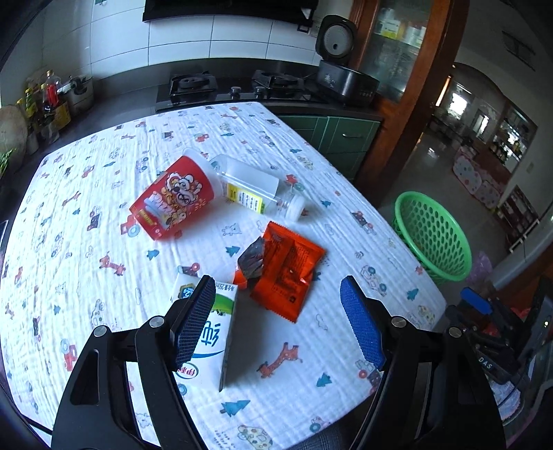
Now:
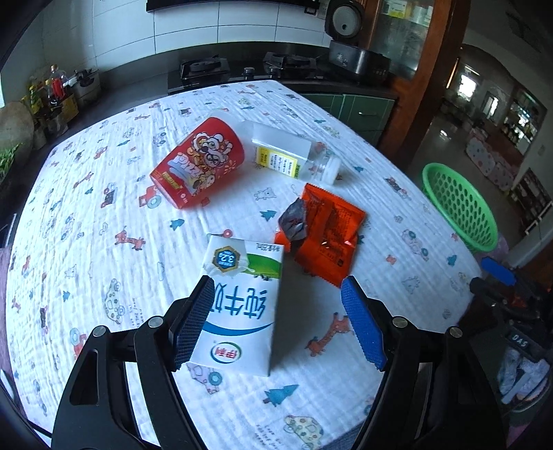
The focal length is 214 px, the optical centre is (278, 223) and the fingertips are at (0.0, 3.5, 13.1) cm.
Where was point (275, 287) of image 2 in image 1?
[227, 321]
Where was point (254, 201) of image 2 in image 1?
[221, 236]
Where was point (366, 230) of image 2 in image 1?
[324, 266]
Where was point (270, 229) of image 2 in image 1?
[233, 265]
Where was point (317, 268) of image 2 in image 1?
[270, 304]
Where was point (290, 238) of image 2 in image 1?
[248, 275]
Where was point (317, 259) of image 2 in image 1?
[271, 296]
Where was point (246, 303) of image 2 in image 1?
[203, 333]
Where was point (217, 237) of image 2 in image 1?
[183, 273]
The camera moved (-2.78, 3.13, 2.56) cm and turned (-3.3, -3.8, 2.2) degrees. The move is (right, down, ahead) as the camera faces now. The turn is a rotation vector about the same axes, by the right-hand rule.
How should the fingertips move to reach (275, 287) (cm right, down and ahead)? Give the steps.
Match in image 1: (227, 321)
Lens distortion: too large to triangulate
Depth by eye ≈ 15.4 cm
Right of the camera ≈ -0.2 cm
Down from the camera ≈ 4.8 cm
From the fingertips = (right, down, depth) − fingertips = (-0.2, 4.8, 15.4) − (0.0, 3.5, 13.1) = (-0.2, 1.3, 2.3) cm
Between the fingers? no
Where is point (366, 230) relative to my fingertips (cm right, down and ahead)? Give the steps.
Match in image 1: (324, 266)
Lens distortion: too large to triangulate
Depth by eye ≈ 25.0 cm
Right of the camera ≈ 11.0 cm
Down from the camera ≈ 0.8 cm
From the fingertips = (right, down, depth) − fingertips = (11.0, 0.8, 25.0) − (0.0, 3.5, 13.1) = (11.0, -2.7, 11.9) cm
Between the fingers? no
